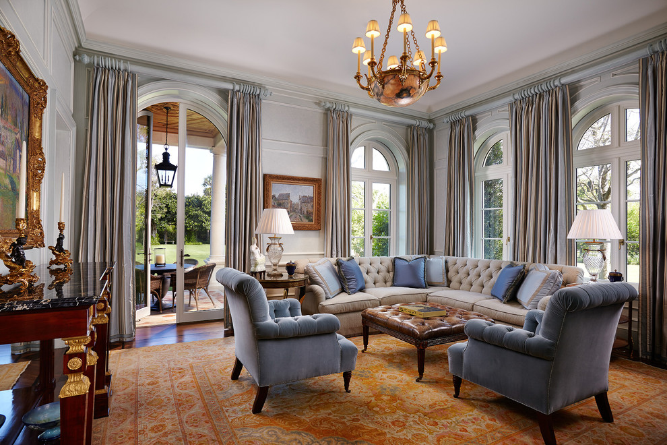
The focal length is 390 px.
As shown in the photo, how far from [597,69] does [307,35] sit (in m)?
3.16

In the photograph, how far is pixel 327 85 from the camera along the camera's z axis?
18.2 feet

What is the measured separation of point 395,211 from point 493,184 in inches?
62.0

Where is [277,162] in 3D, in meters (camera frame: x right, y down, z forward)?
(-0.76, -0.82, 5.27)

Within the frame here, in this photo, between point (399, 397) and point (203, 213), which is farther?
point (203, 213)

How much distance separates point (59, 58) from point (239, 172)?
81.2 inches

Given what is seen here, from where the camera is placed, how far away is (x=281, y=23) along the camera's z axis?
3.93m

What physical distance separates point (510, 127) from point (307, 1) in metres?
3.10

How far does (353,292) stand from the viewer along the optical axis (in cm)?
460

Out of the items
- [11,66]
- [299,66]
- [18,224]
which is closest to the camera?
[18,224]

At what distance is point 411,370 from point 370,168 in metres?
3.65

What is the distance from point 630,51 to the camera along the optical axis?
153 inches

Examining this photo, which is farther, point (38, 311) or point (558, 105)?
point (558, 105)

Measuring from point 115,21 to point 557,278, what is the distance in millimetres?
5128

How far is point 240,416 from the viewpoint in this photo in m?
2.49

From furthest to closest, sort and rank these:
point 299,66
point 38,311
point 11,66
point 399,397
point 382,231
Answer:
point 382,231
point 299,66
point 399,397
point 11,66
point 38,311

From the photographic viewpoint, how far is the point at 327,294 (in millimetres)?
4371

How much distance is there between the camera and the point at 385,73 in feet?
10.1

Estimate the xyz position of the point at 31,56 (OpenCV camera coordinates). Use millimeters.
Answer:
(-1937, -1064, 2479)

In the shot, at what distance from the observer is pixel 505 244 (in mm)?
5445

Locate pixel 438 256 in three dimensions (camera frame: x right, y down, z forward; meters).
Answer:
(1.57, 0.51, 5.79)

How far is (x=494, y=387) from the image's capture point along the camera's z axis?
2428mm

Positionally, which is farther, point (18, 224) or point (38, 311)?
point (18, 224)
